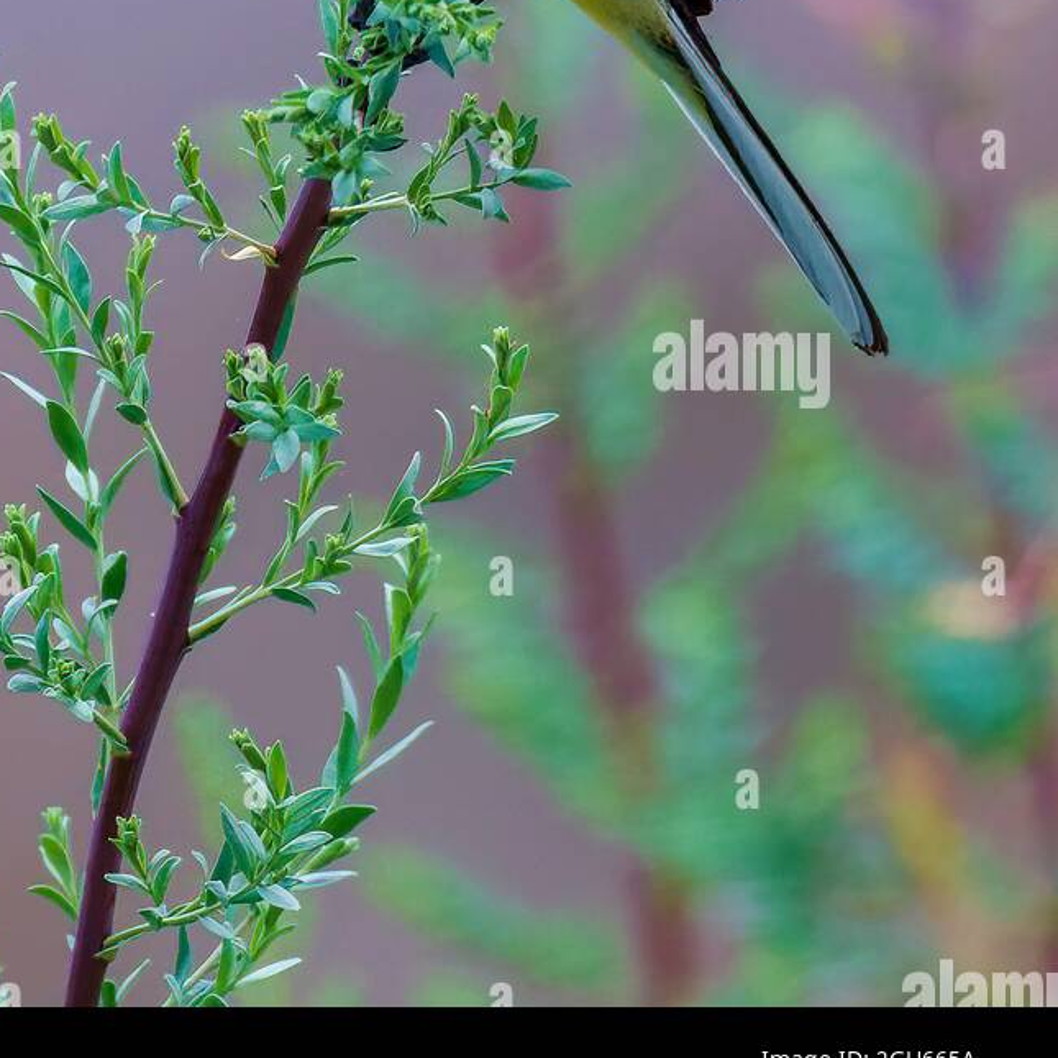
Distance of the plant stem seen at x=181, y=606 from the lens? [centimeters] Return JSON.
=> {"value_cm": 46.7}
